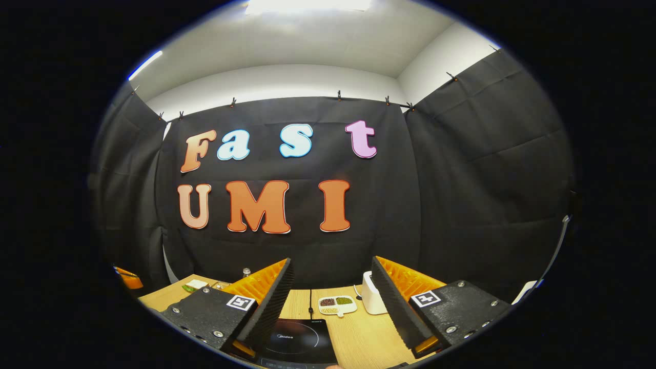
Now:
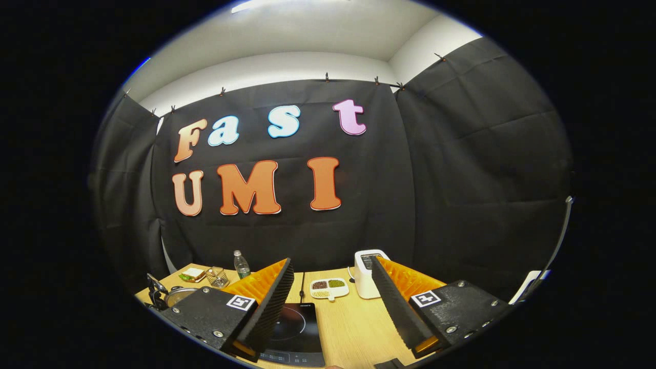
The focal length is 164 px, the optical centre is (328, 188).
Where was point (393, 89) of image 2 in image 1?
[403, 109]
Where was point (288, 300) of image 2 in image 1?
[297, 315]
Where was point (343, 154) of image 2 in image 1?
[354, 177]
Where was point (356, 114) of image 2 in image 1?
[368, 136]
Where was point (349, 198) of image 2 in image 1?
[357, 220]
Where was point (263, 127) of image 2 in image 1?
[274, 145]
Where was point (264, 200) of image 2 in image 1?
[274, 219]
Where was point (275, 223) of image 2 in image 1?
[283, 242]
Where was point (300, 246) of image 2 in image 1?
[307, 265]
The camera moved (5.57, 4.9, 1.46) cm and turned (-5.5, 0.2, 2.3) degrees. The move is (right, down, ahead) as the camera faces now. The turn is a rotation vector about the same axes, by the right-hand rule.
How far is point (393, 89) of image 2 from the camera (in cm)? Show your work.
Same point in image 1: (403, 109)
Lens distortion: too large to triangulate
Depth ≈ 102.2 cm
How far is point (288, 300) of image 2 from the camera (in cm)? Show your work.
Same point in image 1: (297, 315)
Lens distortion: too large to triangulate
Depth ≈ 48.6 cm
